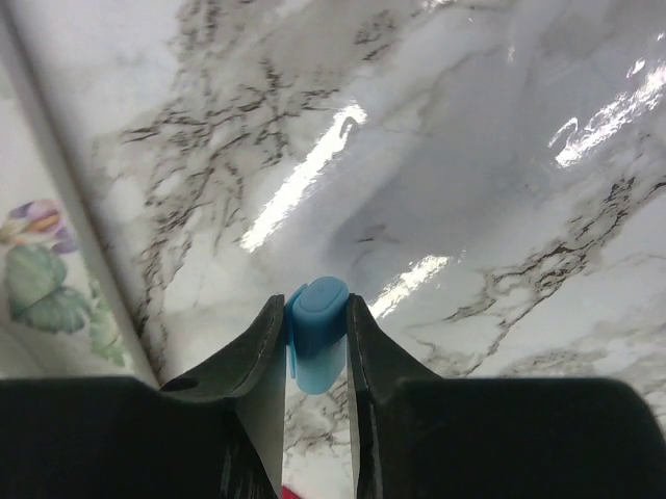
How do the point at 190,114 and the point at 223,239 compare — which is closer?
the point at 190,114

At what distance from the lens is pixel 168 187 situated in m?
0.179

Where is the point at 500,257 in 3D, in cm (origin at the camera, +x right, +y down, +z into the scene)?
(6.2, 0.2, 15.4)

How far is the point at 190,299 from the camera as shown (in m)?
0.206

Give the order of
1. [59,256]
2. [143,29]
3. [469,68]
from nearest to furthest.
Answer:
[469,68], [143,29], [59,256]

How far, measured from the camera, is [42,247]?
0.209 metres

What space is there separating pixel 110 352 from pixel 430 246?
0.193 m

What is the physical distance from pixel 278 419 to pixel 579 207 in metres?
0.120

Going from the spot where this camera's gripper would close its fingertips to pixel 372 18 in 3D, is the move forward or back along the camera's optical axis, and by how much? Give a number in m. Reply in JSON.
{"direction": "back", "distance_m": 0.019}

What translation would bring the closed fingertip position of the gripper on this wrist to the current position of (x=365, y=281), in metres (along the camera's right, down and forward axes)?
(0.019, -0.007, 0.025)

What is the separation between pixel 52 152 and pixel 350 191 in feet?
0.448

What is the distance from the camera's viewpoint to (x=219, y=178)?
17.1 centimetres

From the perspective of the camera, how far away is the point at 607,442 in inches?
1.22

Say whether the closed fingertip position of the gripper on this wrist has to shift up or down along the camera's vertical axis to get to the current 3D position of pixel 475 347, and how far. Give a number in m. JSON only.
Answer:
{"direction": "down", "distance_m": 0.022}

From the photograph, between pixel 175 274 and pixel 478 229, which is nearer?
pixel 478 229

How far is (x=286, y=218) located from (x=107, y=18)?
0.101 meters

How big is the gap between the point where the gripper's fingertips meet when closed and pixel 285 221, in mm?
42

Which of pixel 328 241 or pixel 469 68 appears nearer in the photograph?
pixel 469 68

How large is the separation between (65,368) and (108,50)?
19.5cm

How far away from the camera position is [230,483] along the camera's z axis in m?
0.072

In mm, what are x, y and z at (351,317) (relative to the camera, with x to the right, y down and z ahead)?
(4, 19, 120)

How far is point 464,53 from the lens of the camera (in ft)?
0.419

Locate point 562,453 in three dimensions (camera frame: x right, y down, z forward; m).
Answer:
(0.017, 0.015, 0.031)

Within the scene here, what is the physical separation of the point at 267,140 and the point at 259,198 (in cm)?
2.4

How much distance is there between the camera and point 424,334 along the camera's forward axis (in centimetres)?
17.9

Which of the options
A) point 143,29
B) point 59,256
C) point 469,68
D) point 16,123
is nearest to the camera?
point 469,68

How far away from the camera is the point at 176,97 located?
0.160 meters
